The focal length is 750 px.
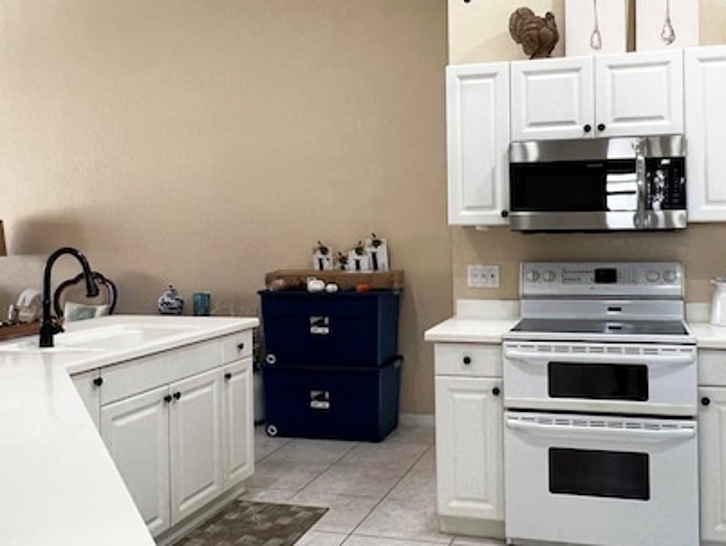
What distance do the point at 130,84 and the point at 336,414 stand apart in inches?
118

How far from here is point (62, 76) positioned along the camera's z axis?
19.9 feet

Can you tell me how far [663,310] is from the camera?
3423 millimetres

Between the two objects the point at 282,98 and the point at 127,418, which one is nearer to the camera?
the point at 127,418

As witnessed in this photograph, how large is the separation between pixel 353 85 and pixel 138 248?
2.09 meters

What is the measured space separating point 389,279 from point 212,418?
1780 millimetres

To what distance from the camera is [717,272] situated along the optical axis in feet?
11.1

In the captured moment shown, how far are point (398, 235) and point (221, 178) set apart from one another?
1.43m

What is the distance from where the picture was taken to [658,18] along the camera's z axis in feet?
11.0

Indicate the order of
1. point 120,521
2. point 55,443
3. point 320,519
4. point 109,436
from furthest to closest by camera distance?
point 320,519 > point 109,436 > point 55,443 > point 120,521

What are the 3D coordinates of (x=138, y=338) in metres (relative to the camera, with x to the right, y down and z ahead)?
(-0.95, 0.27, 3.30)

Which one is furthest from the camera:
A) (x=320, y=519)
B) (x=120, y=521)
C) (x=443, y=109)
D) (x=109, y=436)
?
(x=443, y=109)

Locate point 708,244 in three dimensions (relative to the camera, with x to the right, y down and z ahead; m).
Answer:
(1.61, -0.13, 3.40)

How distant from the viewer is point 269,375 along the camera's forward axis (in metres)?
5.02

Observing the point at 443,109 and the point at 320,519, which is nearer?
the point at 320,519

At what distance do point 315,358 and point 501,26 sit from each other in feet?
7.88

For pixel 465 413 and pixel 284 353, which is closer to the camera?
pixel 465 413

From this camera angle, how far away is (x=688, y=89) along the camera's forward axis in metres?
3.14

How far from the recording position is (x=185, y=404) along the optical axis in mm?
3328

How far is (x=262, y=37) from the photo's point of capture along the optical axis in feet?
17.6

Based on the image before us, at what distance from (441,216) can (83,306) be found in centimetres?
285

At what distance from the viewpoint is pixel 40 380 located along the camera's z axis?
8.10 feet

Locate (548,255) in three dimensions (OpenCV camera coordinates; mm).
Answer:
(914, -85, 3651)
